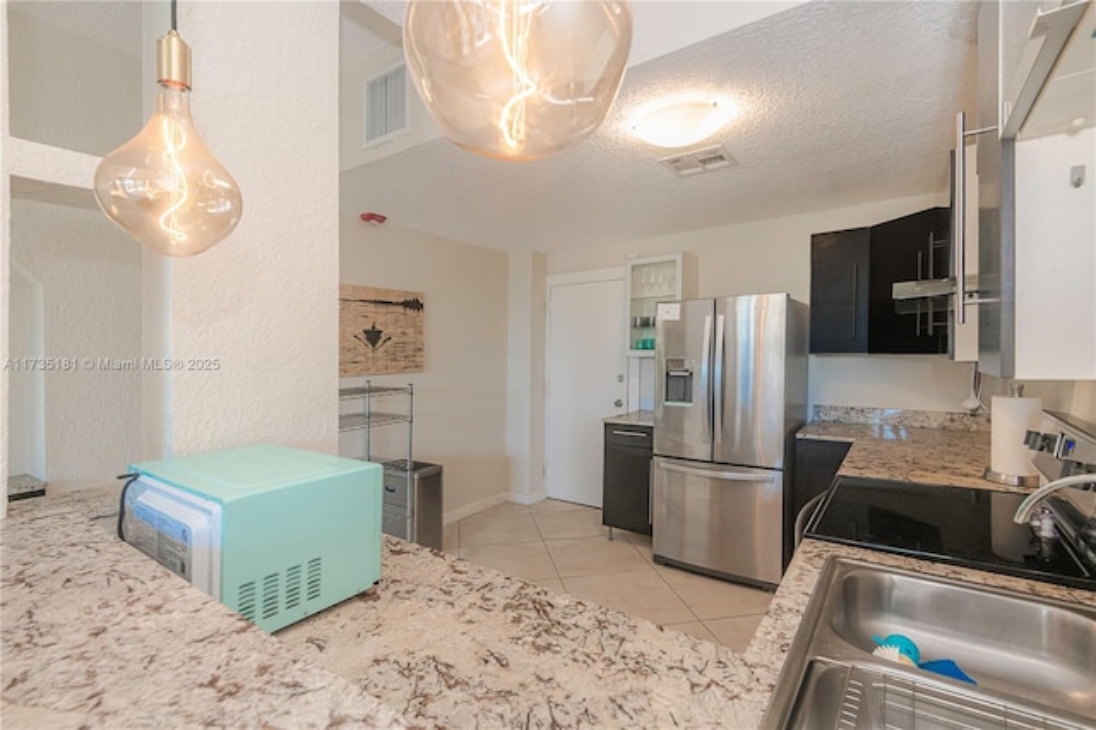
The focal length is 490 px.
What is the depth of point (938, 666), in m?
0.870
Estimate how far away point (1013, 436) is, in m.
1.611
